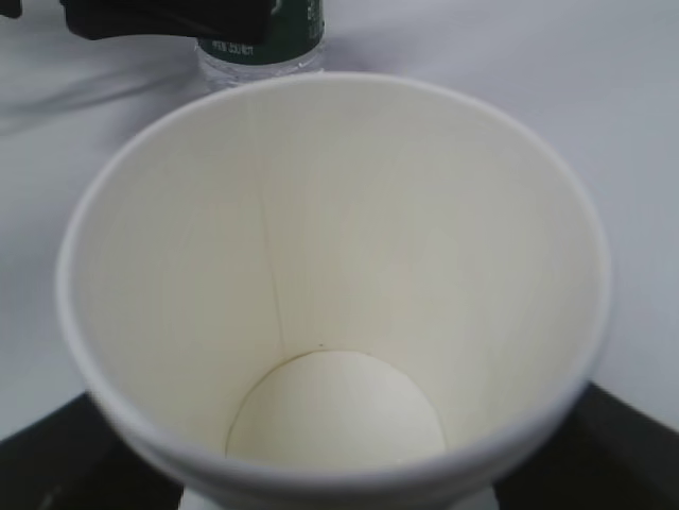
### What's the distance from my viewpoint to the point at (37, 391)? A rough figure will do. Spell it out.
sixteen centimetres

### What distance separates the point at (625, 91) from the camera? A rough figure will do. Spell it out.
thirty centimetres

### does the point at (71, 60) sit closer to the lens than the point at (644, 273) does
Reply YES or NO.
NO

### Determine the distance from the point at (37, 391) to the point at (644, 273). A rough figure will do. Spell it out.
twenty-one centimetres

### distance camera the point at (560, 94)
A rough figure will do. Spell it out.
thirty centimetres

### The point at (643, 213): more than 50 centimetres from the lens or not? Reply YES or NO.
NO

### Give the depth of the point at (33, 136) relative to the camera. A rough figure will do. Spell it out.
twenty-eight centimetres

